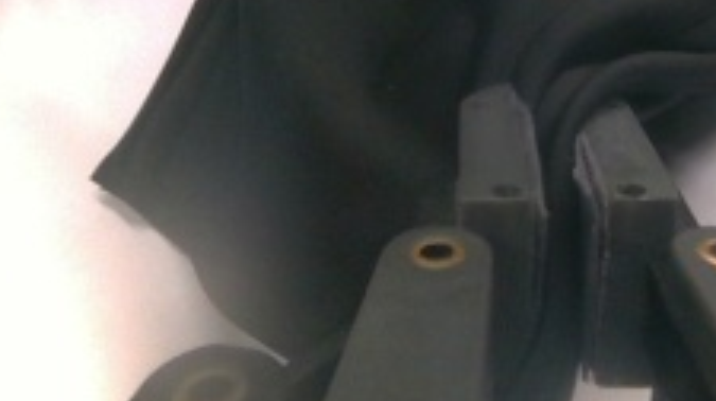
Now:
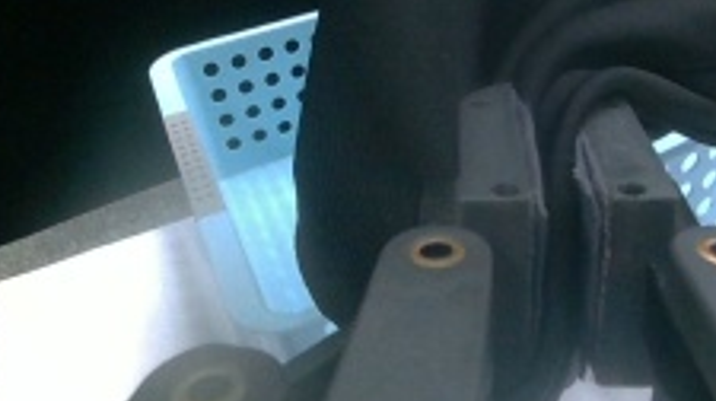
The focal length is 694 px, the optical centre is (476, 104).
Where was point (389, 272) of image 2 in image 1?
on the gripper
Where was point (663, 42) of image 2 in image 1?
moved
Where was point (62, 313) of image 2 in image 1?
out of view
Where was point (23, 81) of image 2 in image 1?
out of view
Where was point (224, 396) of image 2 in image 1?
on the gripper
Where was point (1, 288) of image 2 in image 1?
out of view
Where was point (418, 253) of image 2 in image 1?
on the gripper
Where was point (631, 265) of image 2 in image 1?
on the gripper
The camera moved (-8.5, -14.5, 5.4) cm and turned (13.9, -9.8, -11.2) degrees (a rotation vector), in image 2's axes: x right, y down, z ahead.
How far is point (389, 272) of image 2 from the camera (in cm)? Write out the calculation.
Match in image 1: it moves with the camera, so can't triangulate
Depth by eye ≈ 6.9 cm
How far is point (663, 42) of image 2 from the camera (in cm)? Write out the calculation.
Match in image 1: it moved, so can't triangulate
Depth by eye ≈ 12.5 cm
